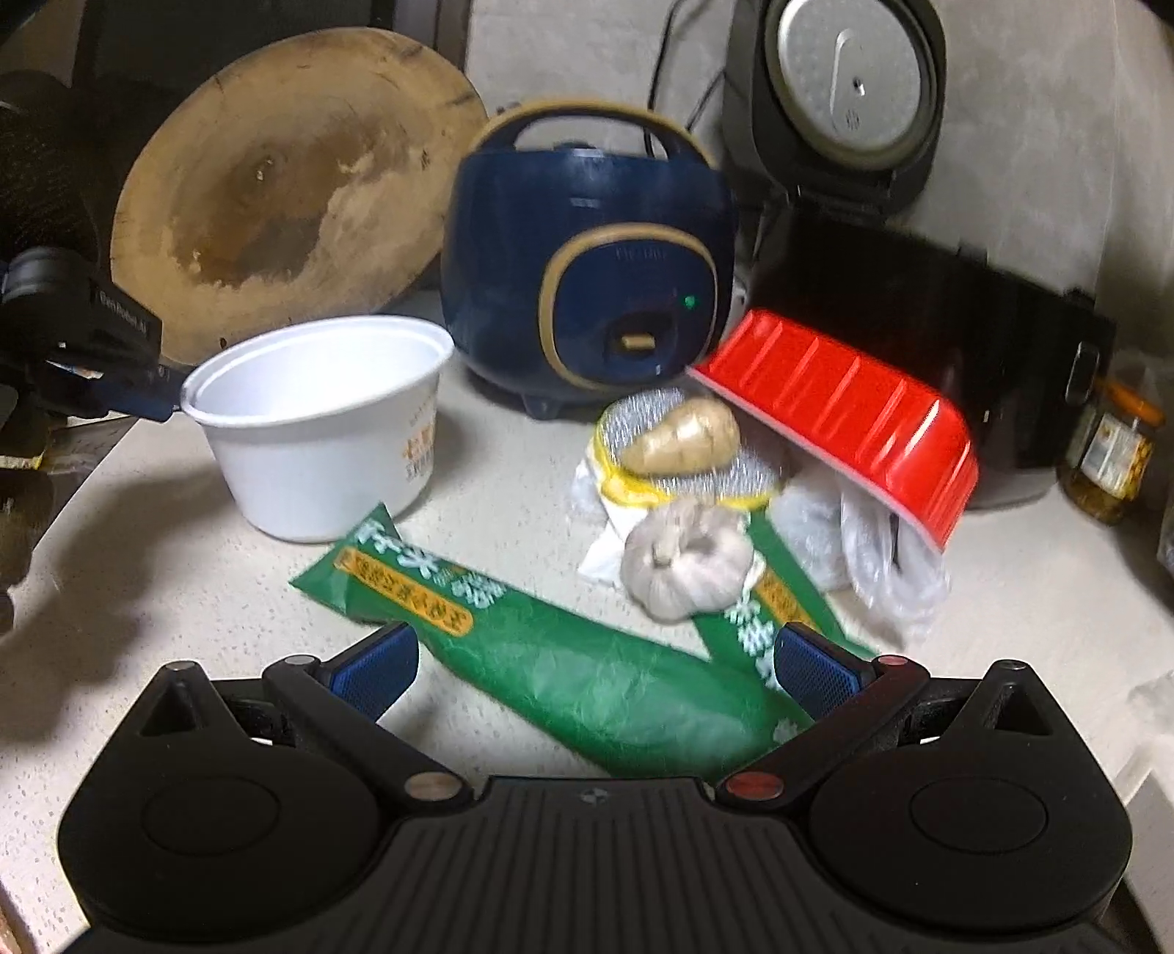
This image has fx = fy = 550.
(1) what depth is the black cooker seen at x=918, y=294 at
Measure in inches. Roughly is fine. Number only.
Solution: 11
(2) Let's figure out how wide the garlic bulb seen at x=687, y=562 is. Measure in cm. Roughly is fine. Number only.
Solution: 6
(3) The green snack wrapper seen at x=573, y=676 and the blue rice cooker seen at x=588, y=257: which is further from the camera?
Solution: blue rice cooker
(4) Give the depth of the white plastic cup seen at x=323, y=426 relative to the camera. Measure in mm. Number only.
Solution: 200
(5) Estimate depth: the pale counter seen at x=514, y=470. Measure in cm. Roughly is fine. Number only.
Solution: 32
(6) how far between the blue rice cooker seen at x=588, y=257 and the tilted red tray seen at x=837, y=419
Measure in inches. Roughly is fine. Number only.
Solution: 6
